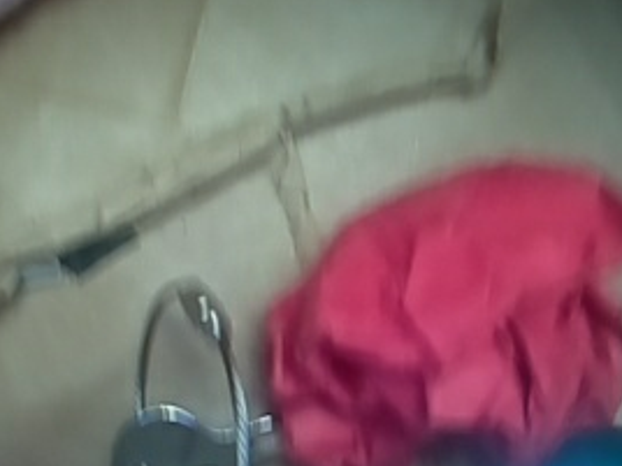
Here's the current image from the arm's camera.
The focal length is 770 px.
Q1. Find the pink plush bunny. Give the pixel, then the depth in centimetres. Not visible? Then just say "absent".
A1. absent

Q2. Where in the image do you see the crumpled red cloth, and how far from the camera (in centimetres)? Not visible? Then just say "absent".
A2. [460, 311], 10 cm

